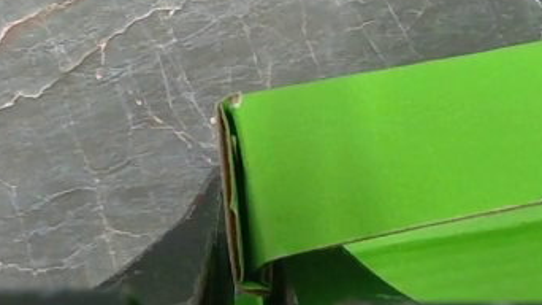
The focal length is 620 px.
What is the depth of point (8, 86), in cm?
18.3
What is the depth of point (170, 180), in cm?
17.2
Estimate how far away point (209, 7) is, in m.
0.185
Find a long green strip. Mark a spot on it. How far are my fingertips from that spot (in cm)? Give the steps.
Where the fingertips would meet: at (248, 186), depth ≈ 14.9 cm
Long green strip: at (360, 158), depth ≈ 8.7 cm
Forward = object depth - fingertip depth = 8.7 - 14.9 = -6.2 cm
Right of the fingertips ≈ 1.7 cm
Down from the fingertips ≈ -1.2 cm
Straight-line distance = √(forward² + right² + down²) = √((-6.2)² + 1.7² + (-1.2)²) = 6.5 cm
